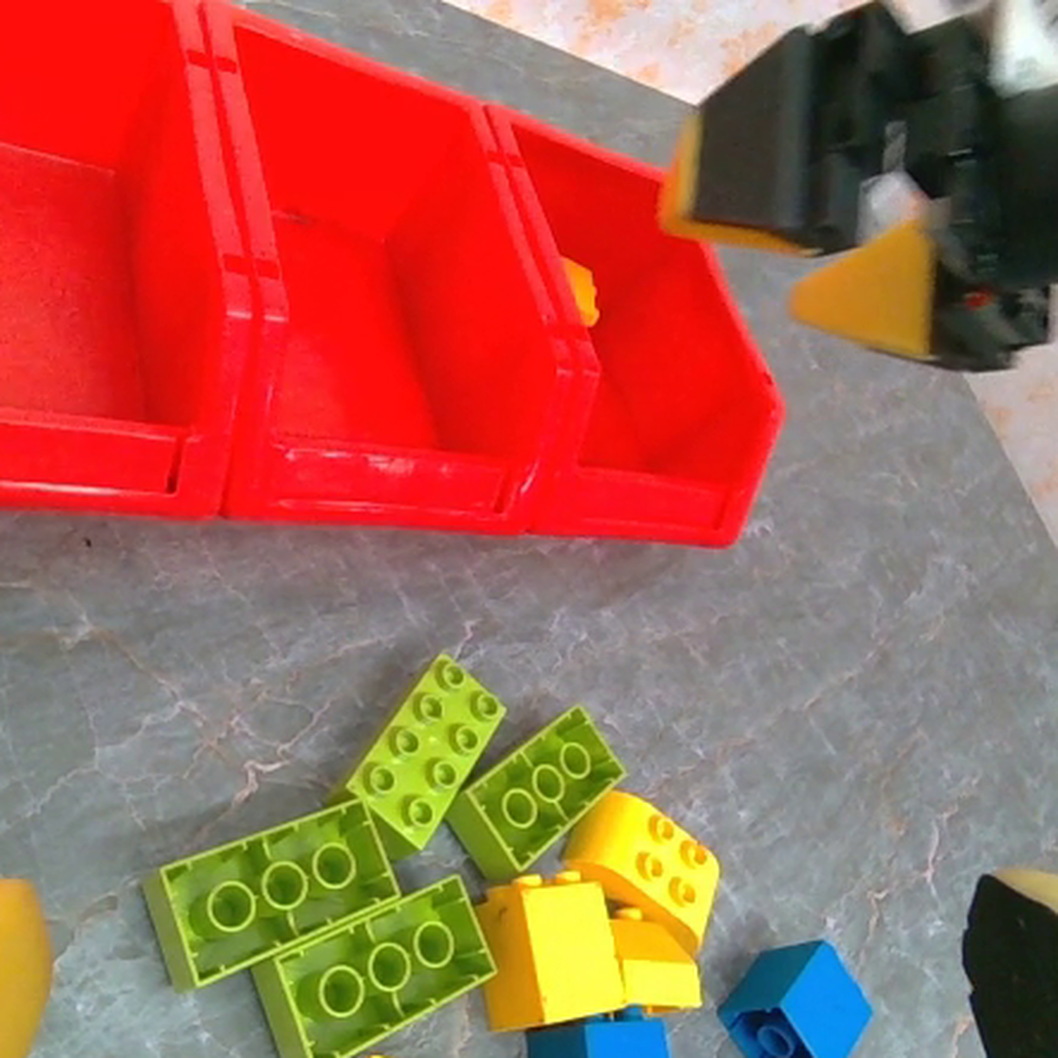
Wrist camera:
Edge to edge, the green lego near (368, 977) spans 3.2 centimeters.
Out of the blue brick near (798, 1013) and the green lego near (368, 977), closest to the camera is the green lego.
The three-bin red tray near (108, 256) lies at roughly 34.7 centimeters from the camera.
